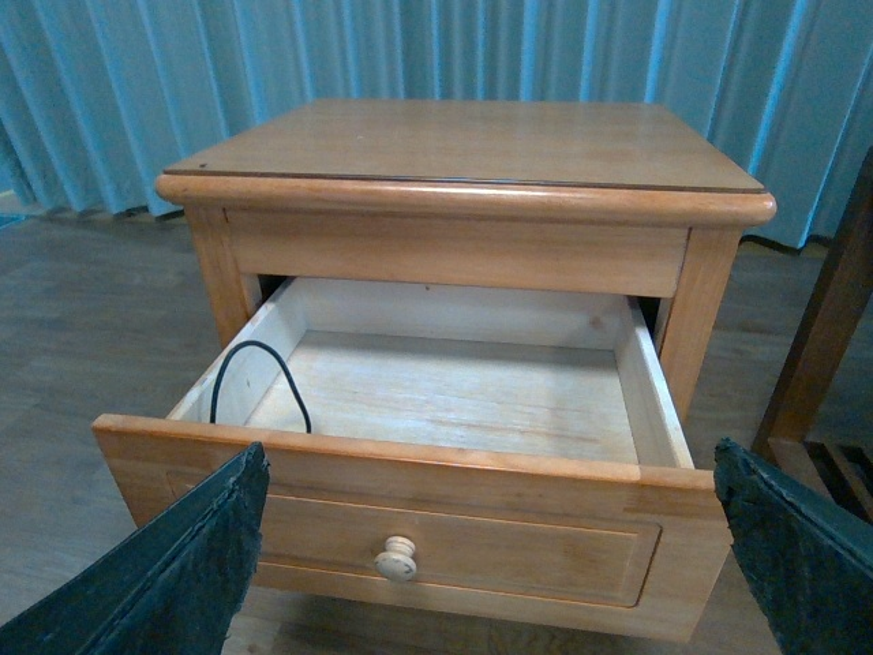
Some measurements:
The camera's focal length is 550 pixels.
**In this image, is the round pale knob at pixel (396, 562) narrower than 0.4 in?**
no

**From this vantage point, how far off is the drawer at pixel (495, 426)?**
Depth: 18.5 in.

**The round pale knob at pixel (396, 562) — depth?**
I'd say 12.3 in.

